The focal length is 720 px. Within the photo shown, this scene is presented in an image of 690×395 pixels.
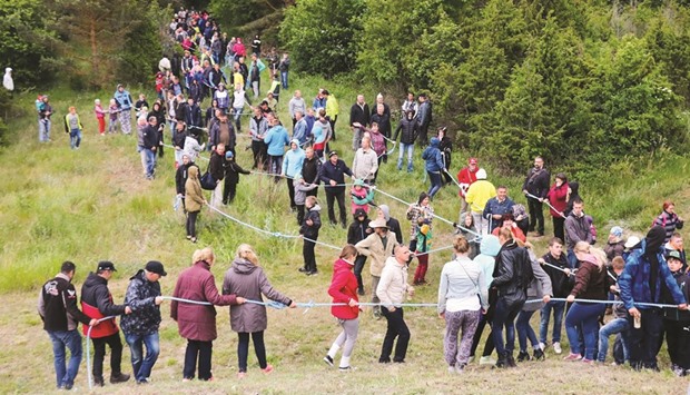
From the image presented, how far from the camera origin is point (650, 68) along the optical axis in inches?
723

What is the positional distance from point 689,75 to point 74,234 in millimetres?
16799

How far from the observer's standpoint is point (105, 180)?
19.8 meters

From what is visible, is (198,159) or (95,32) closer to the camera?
(198,159)

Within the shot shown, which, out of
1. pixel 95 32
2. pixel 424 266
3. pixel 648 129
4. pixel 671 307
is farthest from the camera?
pixel 95 32

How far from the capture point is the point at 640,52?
18.3 metres

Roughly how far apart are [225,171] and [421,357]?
763 cm

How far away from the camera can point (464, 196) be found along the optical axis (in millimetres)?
15125

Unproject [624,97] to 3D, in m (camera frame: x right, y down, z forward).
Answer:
(7.06, -2.53, 18.09)

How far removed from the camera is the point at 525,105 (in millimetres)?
18000

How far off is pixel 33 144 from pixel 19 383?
14.7 m

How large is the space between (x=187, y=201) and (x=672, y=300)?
9.77 meters

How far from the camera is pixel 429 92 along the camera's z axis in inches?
853

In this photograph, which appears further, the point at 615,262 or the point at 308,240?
the point at 308,240

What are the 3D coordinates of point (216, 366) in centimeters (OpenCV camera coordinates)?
(-189, 248, 1052)

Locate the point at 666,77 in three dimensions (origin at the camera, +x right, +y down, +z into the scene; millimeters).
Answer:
(8168, -3058, 18250)

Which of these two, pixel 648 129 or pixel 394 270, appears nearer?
pixel 394 270

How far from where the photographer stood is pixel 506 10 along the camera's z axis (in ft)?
68.3

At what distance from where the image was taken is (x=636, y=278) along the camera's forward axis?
29.1 ft

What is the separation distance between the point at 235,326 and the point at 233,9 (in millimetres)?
28455

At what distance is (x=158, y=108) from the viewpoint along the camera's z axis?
2077cm

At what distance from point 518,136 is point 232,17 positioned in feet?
71.5

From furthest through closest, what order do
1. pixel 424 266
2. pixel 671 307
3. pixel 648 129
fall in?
pixel 648 129 > pixel 424 266 > pixel 671 307
